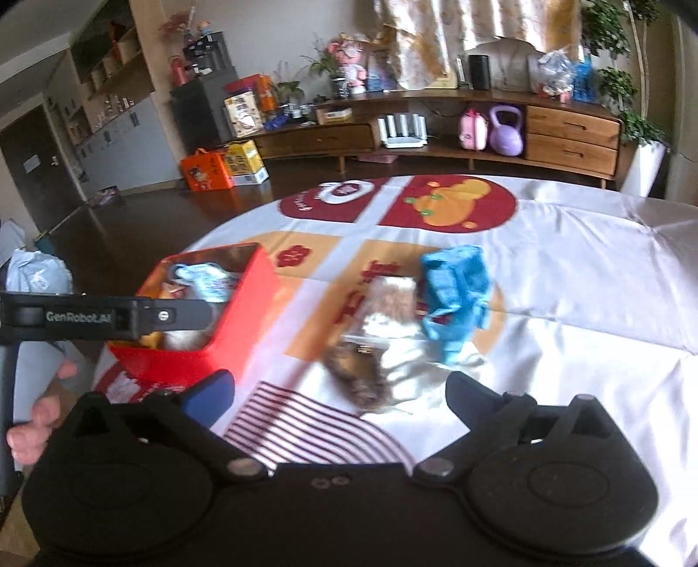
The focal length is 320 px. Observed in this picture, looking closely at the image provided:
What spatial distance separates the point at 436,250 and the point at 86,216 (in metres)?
4.800

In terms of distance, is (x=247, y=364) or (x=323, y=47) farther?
(x=323, y=47)

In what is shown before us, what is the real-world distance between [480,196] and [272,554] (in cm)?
57.9

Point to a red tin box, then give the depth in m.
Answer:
[244, 314], 0.349 m

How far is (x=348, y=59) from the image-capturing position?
1.580 m

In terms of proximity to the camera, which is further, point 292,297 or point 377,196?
point 377,196

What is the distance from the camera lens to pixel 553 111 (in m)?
1.102

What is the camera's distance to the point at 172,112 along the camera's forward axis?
2219 mm

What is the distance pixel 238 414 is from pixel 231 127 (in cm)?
232.5

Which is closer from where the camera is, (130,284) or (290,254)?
(290,254)

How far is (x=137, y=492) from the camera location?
0.042m

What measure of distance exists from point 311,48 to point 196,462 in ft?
7.652

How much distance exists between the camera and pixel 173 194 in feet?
8.425

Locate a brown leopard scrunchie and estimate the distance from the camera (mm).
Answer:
(358, 375), 299 mm

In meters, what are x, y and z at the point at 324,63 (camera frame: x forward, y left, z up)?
(1.647, 0.113, 1.469)

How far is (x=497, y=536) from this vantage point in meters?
0.036

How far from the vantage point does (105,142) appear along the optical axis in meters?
2.748

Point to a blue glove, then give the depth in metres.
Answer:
(456, 292), 0.319 metres

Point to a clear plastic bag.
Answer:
(388, 305)

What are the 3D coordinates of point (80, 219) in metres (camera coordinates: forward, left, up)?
(3.358, 3.685, 1.103)

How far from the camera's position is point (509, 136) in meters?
1.313
